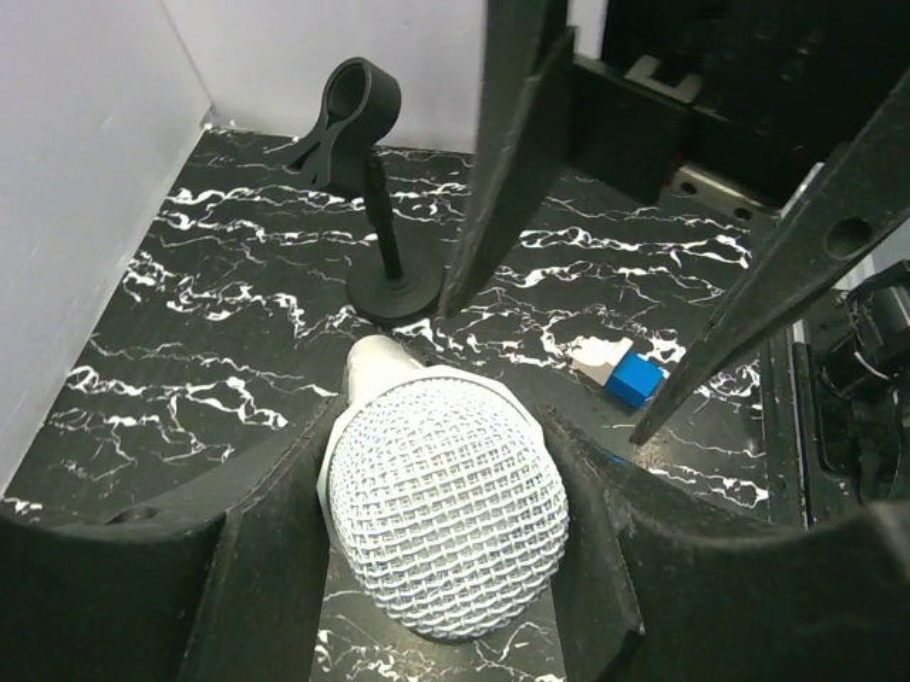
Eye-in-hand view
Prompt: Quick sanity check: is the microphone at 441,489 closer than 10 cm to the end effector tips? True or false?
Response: True

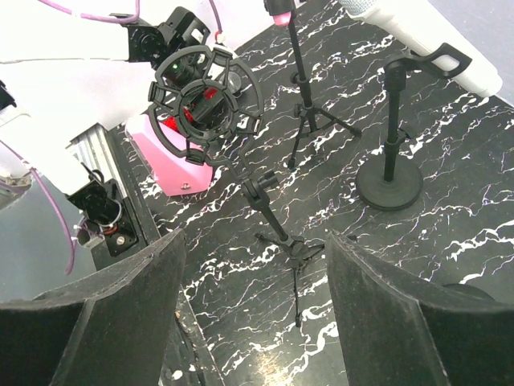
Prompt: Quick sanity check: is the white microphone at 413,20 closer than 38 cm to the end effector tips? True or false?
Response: True

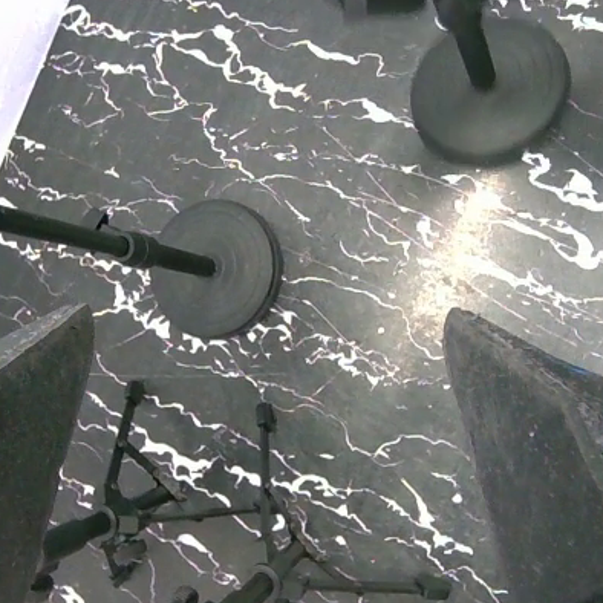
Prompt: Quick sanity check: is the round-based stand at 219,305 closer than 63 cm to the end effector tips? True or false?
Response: True

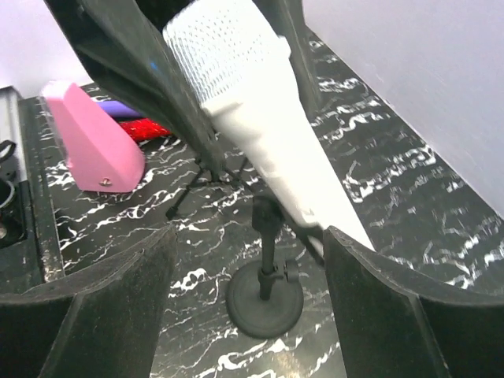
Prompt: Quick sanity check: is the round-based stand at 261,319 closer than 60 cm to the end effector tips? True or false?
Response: True

